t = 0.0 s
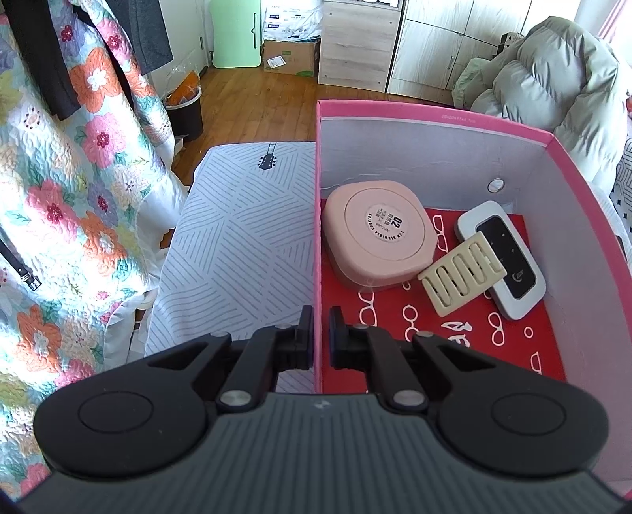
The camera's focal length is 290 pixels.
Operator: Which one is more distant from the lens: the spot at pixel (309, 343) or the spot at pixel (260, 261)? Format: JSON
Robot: {"estimate": "spot at pixel (260, 261)"}
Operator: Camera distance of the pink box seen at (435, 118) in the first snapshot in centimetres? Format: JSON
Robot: {"estimate_cm": 18.2}
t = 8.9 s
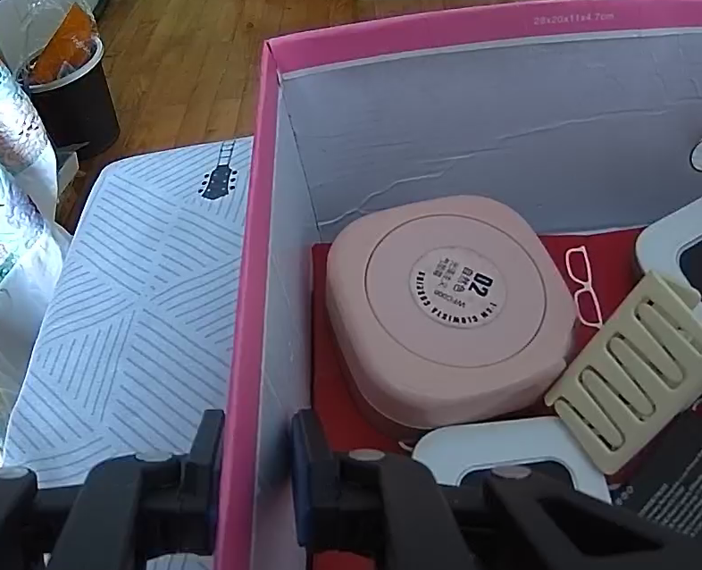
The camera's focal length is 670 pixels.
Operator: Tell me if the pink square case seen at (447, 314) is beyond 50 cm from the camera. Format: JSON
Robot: {"estimate": false}
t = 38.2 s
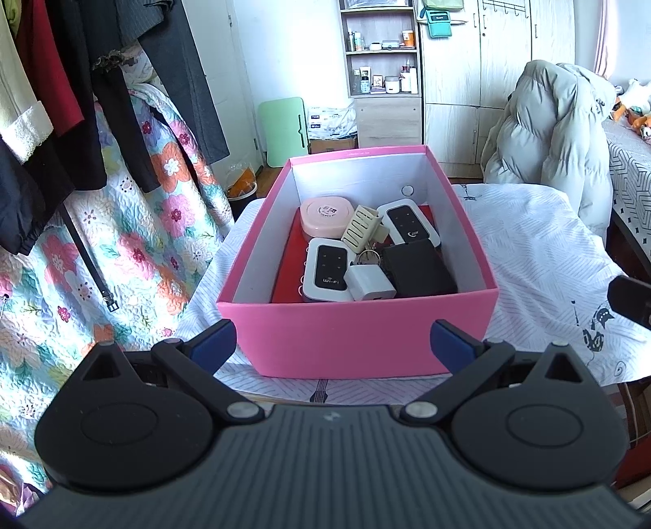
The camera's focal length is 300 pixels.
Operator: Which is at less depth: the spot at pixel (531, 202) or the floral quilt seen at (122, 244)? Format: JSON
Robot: {"estimate": "spot at pixel (531, 202)"}
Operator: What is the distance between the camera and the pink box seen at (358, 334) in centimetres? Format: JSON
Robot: {"estimate_cm": 20.8}
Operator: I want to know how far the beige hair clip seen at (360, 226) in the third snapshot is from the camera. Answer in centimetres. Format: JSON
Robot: {"estimate_cm": 35.7}
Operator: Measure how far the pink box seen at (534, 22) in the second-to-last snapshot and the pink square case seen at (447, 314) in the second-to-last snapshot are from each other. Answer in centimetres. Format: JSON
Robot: {"estimate_cm": 9.6}
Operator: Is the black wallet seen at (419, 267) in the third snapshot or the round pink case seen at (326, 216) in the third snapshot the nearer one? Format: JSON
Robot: {"estimate": "black wallet"}
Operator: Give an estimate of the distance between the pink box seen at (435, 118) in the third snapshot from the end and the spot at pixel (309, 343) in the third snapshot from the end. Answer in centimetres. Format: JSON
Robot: {"estimate_cm": 17.1}
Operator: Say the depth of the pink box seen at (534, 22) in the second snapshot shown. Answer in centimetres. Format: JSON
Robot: {"estimate_cm": 19.4}
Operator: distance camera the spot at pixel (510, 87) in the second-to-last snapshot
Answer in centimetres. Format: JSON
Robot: {"estimate_cm": 21.2}
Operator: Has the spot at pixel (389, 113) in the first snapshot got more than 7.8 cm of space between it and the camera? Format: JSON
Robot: {"estimate": true}
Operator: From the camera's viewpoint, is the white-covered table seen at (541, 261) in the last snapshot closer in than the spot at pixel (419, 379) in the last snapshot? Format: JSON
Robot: {"estimate": false}
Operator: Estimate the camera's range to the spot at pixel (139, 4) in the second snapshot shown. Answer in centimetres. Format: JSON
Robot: {"estimate_cm": 200.6}
